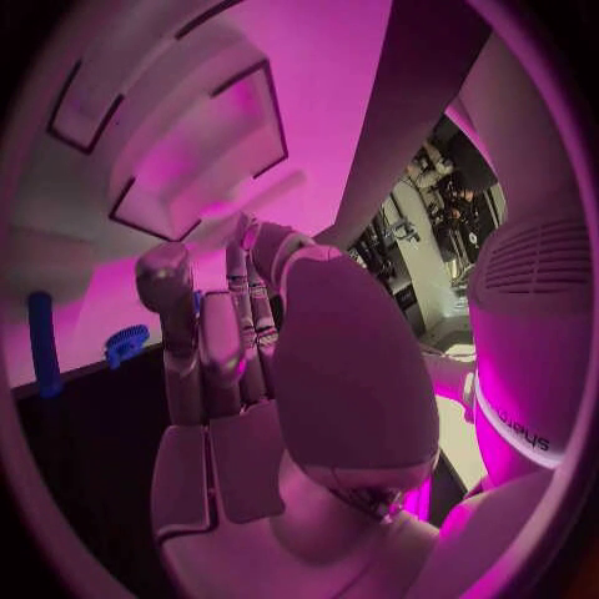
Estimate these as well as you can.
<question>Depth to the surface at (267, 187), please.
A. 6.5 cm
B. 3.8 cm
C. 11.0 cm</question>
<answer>C</answer>
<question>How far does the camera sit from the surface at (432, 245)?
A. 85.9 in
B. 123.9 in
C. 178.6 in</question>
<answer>A</answer>
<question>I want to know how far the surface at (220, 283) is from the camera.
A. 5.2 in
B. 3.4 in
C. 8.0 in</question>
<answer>C</answer>
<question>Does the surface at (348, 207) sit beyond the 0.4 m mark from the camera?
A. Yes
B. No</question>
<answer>B</answer>
